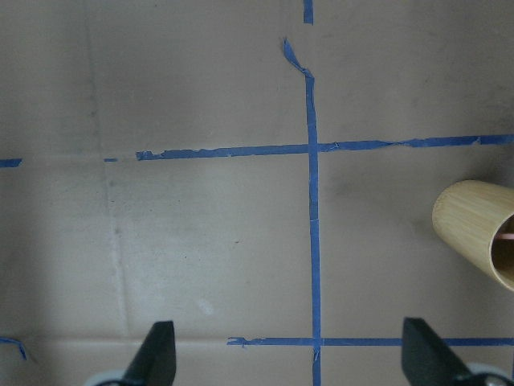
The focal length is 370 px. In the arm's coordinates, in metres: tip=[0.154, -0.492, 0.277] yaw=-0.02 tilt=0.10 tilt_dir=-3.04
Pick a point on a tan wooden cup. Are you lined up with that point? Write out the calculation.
Tan wooden cup: pixel (474, 212)
Spot straight below the gripper: (294, 216)
Offset right in the image ≈ 0.162 m
Offset up in the image ≈ 0.018 m
Image right, in the arm's axes = (cos(yaw), sin(yaw)) = (cos(-0.02), sin(-0.02)) = (1.000, -0.020)
Image up, in the arm's axes = (-sin(yaw), cos(yaw)) = (0.020, 1.000)
Move = offset right * image right + offset up * image up = 0.162 * (1.000, -0.020) + 0.018 * (0.020, 1.000) = (0.162, 0.015) m
Goal = tip + move = (0.154, -0.492) + (0.162, 0.015) = (0.316, -0.477) m
Length of the move = sqrt(0.162^2 + 0.015^2) = 0.163 m
Lined up (within 0.02 m)? 0.163 >= 0.02, so no
